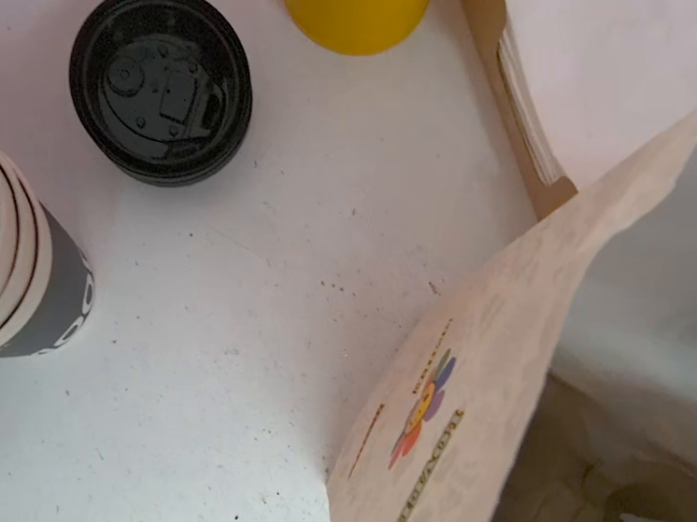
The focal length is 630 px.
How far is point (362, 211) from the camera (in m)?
0.366
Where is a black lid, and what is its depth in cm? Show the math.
Location: (159, 65)
Opposite edges: (72, 97), (249, 72)
Apparent size = √((249 − 72)² + (97 − 72)²) = 179 px
Real size ≈ 9.1 cm
Depth = focal length × real size / apparent size = 630 × 9.1 / 179 = 32.0 cm
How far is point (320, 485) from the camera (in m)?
0.348
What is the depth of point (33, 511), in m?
0.339
